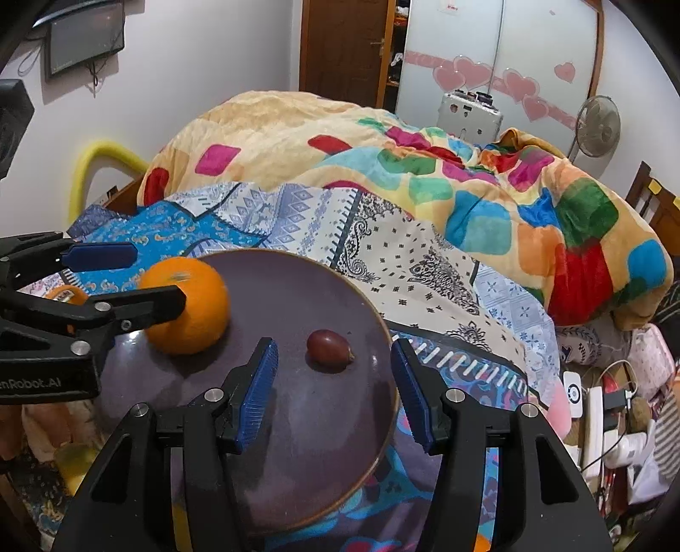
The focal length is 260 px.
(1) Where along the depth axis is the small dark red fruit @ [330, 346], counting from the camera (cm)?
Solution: 14.9 centimeters.
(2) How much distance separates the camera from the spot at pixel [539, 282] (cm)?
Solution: 31.2 centimeters.
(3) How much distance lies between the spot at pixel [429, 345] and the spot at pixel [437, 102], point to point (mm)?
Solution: 1858 millimeters.
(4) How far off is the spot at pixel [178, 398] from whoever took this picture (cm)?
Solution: 12.9 centimeters.
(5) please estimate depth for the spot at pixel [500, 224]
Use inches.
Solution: 14.3 inches.
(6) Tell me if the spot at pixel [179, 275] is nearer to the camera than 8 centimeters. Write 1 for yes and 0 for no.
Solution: 0
